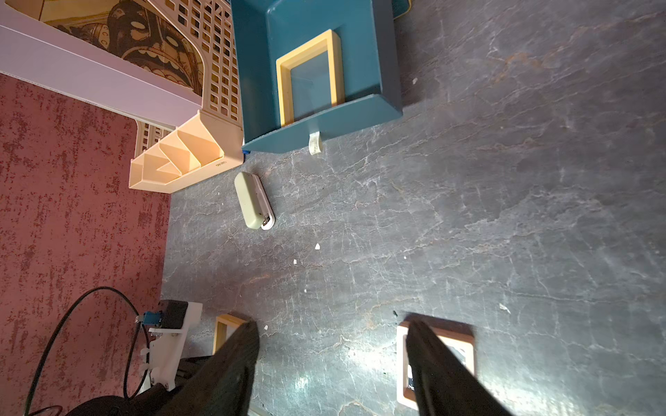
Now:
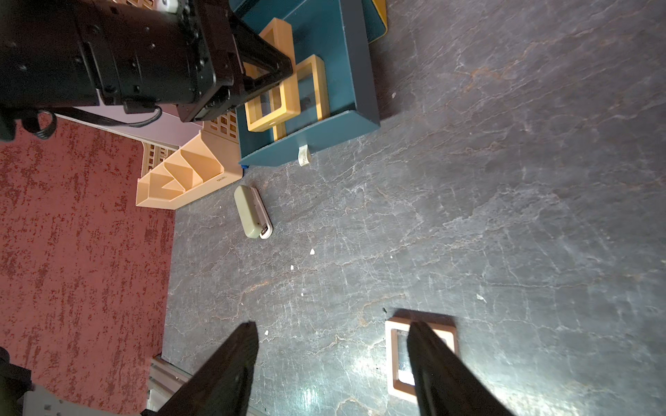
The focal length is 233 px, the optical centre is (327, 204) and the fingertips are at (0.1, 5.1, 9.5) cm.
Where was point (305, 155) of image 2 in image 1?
[316, 143]
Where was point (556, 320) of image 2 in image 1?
[589, 337]
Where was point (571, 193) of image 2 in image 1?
[617, 200]
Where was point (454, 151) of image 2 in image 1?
[482, 146]
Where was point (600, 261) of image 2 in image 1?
[646, 277]
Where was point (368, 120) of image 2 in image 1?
[391, 106]
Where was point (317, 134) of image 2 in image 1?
[331, 120]
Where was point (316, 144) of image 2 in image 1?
[329, 131]
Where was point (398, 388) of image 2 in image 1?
[407, 397]
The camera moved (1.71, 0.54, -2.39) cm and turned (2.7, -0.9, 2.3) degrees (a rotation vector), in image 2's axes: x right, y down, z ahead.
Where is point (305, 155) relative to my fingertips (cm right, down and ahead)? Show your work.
Same point in image 1: (316, 143)
Lens distortion: small
Without the rotation = (316, 143) rotated by (-2.7, 0.9, -2.3) degrees = (318, 155)
Disparity in x = 318 - 305 = 13 px
Pixels from centre = 318 - 327 = -9 px
Depth = (focal length * move right - pixels from centre * move ahead) / disparity = (233 * 1.71 - (-9) * (-2.39)) / 13 = (398.43 - 21.51) / 13 = 376.92 / 13 = 29.0 cm
Right of the camera ~ -2.8 cm
Down from the camera ~ -5.6 cm
From the fingertips = (right, down, depth) - fingertips = (-2.8, -5.6, 29.0) - (0.1, 5.1, 9.5) = (-2.9, -10.7, 19.5) cm
Would closing now pinch that exact spot? no
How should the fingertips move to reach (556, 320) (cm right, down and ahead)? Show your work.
Same point in image 1: (589, 337)
Lens distortion: small
Without the rotation = (589, 337) rotated by (-2.7, 0.9, -2.3) degrees = (611, 343)
Disparity in x = 611 - 556 = 55 px
Pixels from centre = 611 - 327 = 284 px
Depth = (focal length * move right - pixels from centre * move ahead) / disparity = (233 * 1.71 - 284 * (-2.39)) / 55 = (398.43 - (-678.76)) / 55 = 1077.19 / 55 = 19.6 cm
Right of the camera ~ 19.3 cm
Down from the camera ~ 9.2 cm
From the fingertips = (right, down, depth) - fingertips = (19.3, 9.2, 19.6) - (0.1, 5.1, 9.5) = (19.2, 4.1, 10.1) cm
Would closing now pinch that exact spot? no
